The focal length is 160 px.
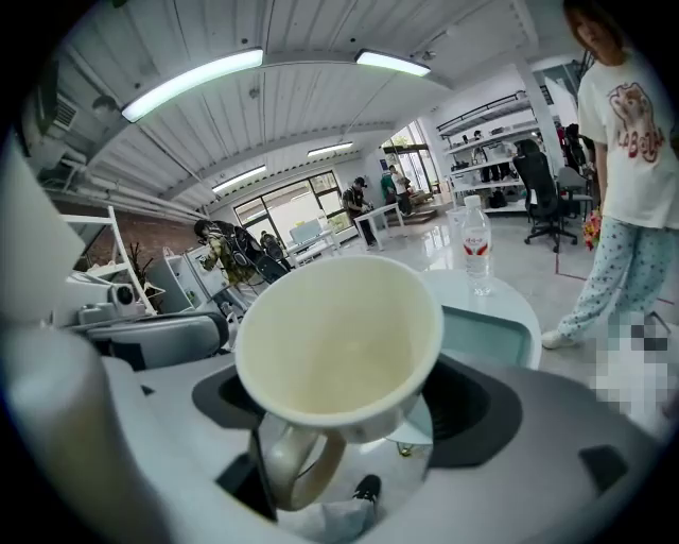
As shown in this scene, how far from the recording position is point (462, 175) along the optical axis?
243.8cm

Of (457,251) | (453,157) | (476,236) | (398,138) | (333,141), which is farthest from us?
(398,138)

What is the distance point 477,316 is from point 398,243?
120.32 inches

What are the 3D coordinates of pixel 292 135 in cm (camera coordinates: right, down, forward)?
(-103.5, -273.9, 260.7)

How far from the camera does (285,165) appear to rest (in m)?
3.830

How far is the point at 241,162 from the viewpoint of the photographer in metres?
2.414

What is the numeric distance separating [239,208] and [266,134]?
266.3 centimetres

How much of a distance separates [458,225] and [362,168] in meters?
3.830

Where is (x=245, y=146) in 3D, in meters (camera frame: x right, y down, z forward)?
(-1.796, -2.291, 2.241)

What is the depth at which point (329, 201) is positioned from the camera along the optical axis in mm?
4983

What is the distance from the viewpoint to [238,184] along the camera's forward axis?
3.544 meters

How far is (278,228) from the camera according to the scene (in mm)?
4701

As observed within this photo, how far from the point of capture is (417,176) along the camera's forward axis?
502.8 centimetres

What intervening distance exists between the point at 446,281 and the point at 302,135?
12.494 feet

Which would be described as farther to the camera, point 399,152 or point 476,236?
point 399,152

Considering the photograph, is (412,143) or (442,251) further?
(412,143)

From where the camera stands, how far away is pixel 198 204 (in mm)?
3216

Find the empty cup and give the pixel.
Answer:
[340,345]
